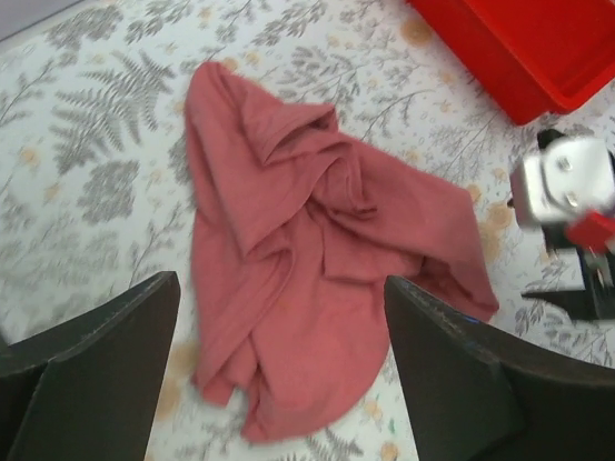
I need to know which is nearer the camera, the point at x=549, y=457 or the point at x=432, y=100.
The point at x=549, y=457

Is it the case that the point at x=222, y=51 lies farther from the camera than the point at x=476, y=323? (yes/no)
Yes

I want to know how far the point at x=80, y=114 is from the camera. Report lengths in m.
0.42 meters

If I'm looking through this camera, how far away is the point at x=327, y=66? Report lengths in m.
0.50 meters

Let me know the depth of the point at x=533, y=329. Report lengths in m.
0.47 meters

